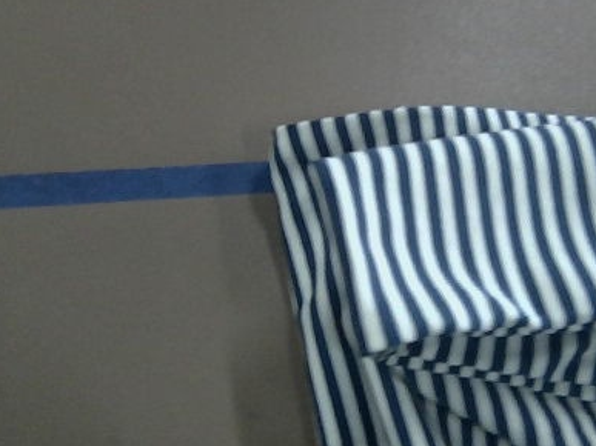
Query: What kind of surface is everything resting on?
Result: It's a plain, flat, grayish-brown surface.
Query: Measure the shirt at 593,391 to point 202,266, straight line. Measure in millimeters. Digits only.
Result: 107
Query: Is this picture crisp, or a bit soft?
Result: A bit soft and grainy
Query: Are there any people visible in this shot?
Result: No, nobody is visible
